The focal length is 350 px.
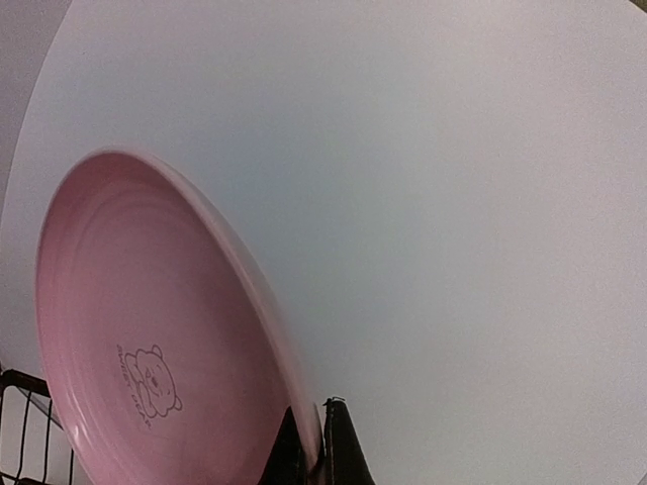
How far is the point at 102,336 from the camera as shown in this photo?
0.153 meters

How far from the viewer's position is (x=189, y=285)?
12.5 centimetres

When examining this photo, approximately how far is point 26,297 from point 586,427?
2.721 ft

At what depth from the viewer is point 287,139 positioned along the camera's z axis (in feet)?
1.113

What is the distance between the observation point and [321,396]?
0.355m

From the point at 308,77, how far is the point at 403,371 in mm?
322

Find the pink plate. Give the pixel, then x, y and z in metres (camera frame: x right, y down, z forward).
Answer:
(152, 333), at (-0.072, 0.040, 0.137)

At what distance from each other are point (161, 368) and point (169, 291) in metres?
0.037

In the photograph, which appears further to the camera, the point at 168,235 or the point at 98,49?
the point at 98,49

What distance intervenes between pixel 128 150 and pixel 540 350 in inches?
20.35

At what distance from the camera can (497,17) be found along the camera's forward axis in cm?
29.8

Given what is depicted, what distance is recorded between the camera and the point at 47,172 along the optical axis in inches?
15.17

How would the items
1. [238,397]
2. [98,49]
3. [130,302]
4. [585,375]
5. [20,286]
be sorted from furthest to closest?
[20,286] → [98,49] → [585,375] → [130,302] → [238,397]

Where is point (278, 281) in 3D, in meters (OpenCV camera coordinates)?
(-0.039, 0.039, 0.351)

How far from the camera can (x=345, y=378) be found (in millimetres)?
350

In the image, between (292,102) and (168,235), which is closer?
(168,235)

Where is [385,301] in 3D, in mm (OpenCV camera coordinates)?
(69, 58, 339)

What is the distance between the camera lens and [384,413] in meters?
0.348
